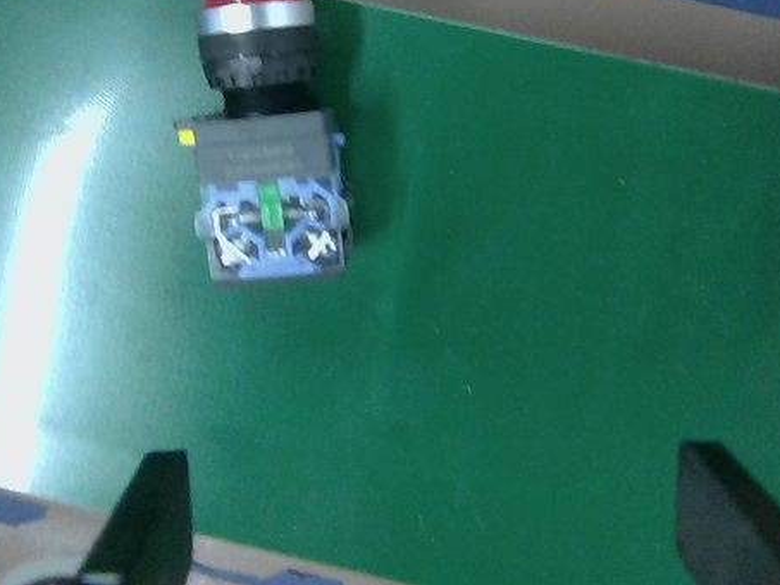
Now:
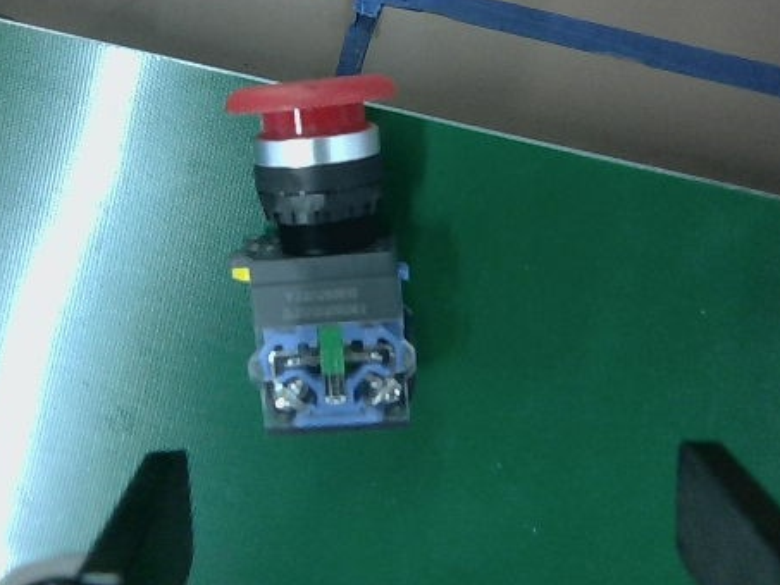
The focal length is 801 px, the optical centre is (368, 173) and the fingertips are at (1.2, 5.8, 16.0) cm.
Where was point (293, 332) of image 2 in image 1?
[235, 190]
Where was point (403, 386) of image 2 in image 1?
[338, 240]
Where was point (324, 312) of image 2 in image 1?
[263, 169]
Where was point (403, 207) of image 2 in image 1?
[342, 87]
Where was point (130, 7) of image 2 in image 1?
out of view
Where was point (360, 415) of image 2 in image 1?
[299, 267]
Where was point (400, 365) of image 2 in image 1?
[334, 220]
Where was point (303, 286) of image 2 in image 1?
[243, 145]
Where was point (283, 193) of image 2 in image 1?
[223, 57]
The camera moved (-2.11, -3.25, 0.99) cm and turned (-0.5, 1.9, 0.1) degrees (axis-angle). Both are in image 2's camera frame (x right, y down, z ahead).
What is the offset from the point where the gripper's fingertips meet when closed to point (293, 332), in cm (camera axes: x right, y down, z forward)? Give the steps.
Match in image 1: (235, 190)
Lens distortion: small
Corrected for the turn = (235, 190) rotated by (0.5, -1.9, -0.1) degrees = (208, 183)
Parallax in y = 183 − 332 = -149 px
Pixels from centre = 183 − 173 = 10 px
Depth = (focal length × move down − pixels from centre × move ahead) / parallax = (801 × (-3.25) − 10 × 0.99) / (-149) = (-2603.25 − 9.9) / (-149) = -2613.15 / (-149) = 17.5 cm
Right of the camera = (x − centre x) × depth / focal length = (293 − 368) × 17.5 / 801 = -1.6 cm
Down from the camera = (y − centre y) × depth / focal length = (332 − 173) × 17.5 / 801 = 3.5 cm
Offset = (right, down, depth) − fingertips = (-1.6, 3.5, 17.5) − (1.2, 5.8, 16.0) = (-2.8, -2.3, 1.5) cm
If I closed now, would that point be between the fingertips? no
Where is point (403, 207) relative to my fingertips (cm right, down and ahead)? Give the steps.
Match in image 1: (342, 87)
Lens distortion: small
Corrected for the turn = (342, 87) rotated by (0.5, -1.9, -0.1) degrees = (315, 80)
Parallax in y = 80 − 207 = -127 px
Pixels from centre = 80 − 173 = -93 px
Depth = (focal length × move down − pixels from centre × move ahead) / parallax = (801 × (-3.25) − (-93) × 0.99) / (-127) = (-2603.25 − (-92.07)) / (-127) = -2511.18 / (-127) = 19.8 cm
Right of the camera = (x − centre x) × depth / focal length = (403 − 368) × 19.8 / 801 = 0.9 cm
Down from the camera = (y − centre y) × depth / focal length = (207 − 173) × 19.8 / 801 = 0.8 cm
Offset = (right, down, depth) − fingertips = (0.9, 0.8, 19.8) − (1.2, 5.8, 16.0) = (-0.3, -5.0, 3.8) cm
If I closed now, would that point be between the fingertips? no
